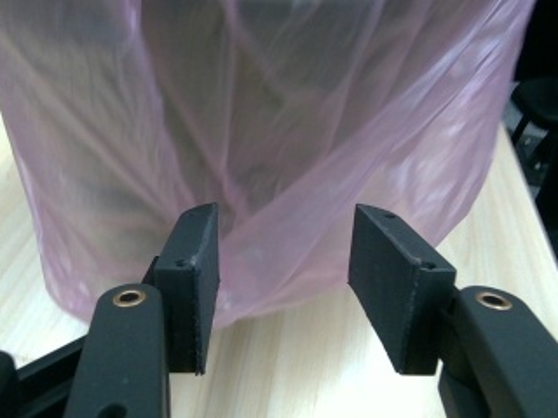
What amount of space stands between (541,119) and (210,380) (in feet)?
1.511

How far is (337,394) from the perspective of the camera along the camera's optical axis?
8.25 inches

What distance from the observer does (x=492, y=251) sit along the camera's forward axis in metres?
0.289

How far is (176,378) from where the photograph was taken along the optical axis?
20.5 centimetres

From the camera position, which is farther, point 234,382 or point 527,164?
point 527,164

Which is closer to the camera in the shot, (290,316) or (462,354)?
(462,354)

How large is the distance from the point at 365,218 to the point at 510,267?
0.769 feet

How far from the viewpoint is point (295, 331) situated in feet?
0.757

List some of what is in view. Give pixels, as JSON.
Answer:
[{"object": "pink film", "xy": [267, 131]}]

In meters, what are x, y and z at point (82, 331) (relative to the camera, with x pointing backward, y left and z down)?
(-0.214, 0.115, 0.072)

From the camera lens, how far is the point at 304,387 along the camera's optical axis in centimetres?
21.0

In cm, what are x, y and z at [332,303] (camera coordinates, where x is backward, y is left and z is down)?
(-24.6, -3.4, 6.1)

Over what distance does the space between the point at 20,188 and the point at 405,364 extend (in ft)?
1.009

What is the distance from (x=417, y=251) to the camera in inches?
3.09

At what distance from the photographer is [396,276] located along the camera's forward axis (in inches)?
3.18

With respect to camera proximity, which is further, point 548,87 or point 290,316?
point 548,87

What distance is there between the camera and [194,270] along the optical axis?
0.233 feet
